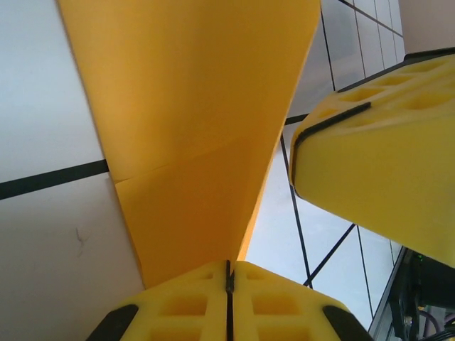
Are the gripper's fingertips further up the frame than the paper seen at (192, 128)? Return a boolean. False
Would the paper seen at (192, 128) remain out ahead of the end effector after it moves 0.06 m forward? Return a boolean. False
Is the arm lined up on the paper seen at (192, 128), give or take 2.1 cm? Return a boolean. False
